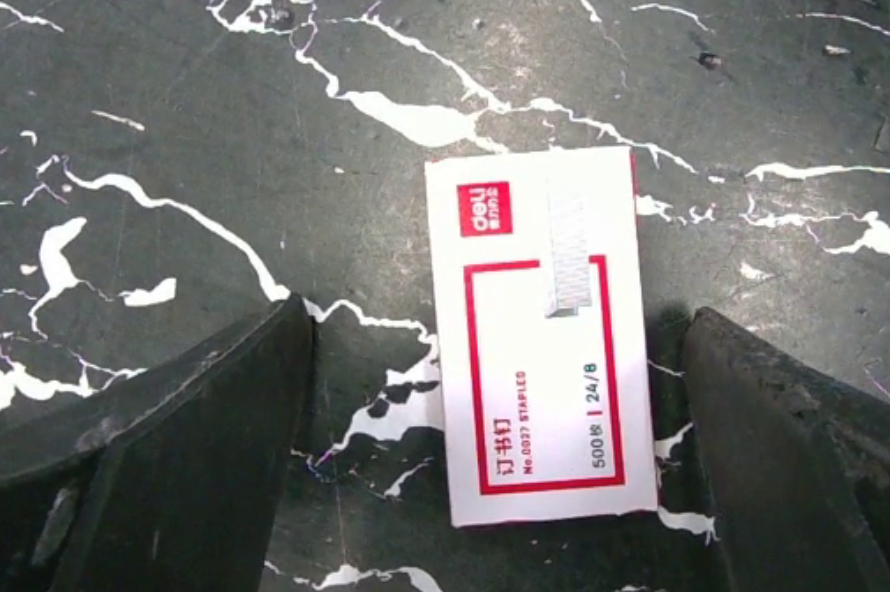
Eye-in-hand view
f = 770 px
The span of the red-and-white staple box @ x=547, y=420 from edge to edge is 3.8 cm.
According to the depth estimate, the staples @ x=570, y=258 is 14.3 cm from the camera.
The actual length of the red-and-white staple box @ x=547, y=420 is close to 6.8 cm.
